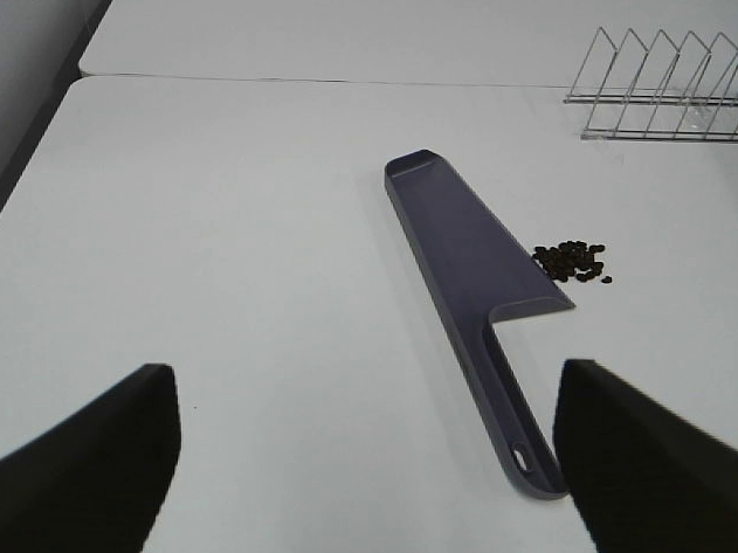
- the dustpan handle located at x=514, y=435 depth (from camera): 15.2 inches.
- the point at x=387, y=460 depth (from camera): 14.7 inches.
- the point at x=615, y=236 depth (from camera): 20.4 inches.
